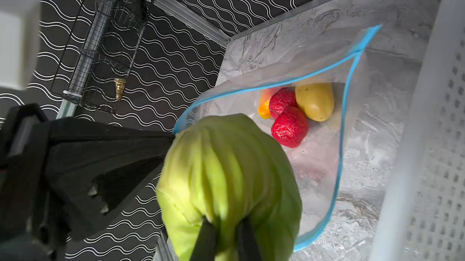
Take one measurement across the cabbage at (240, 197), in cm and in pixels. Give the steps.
Real size ≈ 7.0 cm
Endpoints: (162, 218), (296, 183)
Size in pixels = sqrt((296 - 162)^2 + (218 - 183)^2) = 138 px
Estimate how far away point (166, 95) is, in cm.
67.8
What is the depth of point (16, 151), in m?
0.104
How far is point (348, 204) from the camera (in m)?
0.255
